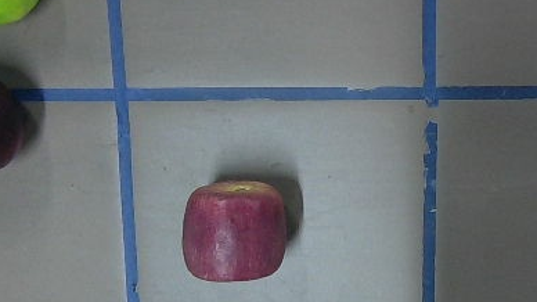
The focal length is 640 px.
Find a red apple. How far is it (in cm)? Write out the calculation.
Pixel: (234, 219)
Endpoints: (183, 232), (285, 232)
Size in pixels = 285 - 183 = 102 px
Actual size ≈ 7.1 cm
Depth = focal length × actual size / size in pixels = 640 × 7.1 / 102 = 44.5 cm
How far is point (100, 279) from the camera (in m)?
0.524
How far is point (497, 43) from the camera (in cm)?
47.7
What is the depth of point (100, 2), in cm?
48.9
